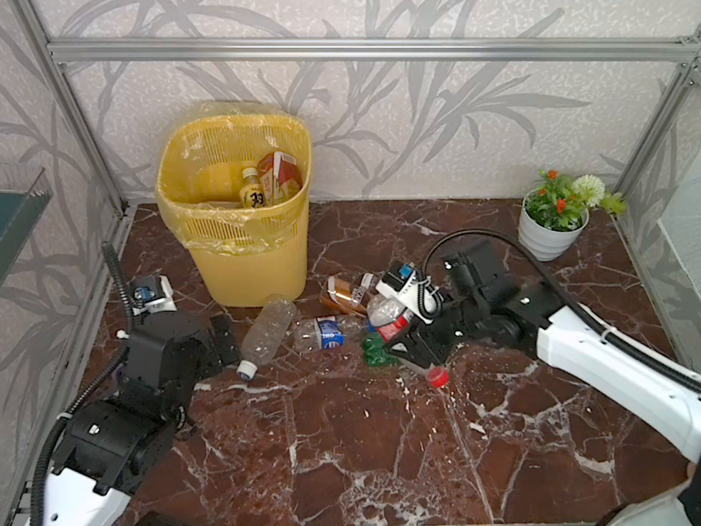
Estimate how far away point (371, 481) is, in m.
0.84
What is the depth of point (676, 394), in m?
0.47
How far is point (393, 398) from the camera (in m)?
0.93
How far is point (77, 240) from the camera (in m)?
1.11
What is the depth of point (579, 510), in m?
0.81
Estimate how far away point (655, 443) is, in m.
0.88
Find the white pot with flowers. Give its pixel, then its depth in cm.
(553, 215), 105.2 cm
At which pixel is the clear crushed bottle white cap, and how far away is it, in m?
(268, 334), 0.951 m
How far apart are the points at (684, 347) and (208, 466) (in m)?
0.93
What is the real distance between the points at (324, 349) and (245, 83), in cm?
54.1
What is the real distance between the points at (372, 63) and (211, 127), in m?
0.33
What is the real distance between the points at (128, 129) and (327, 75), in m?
0.44
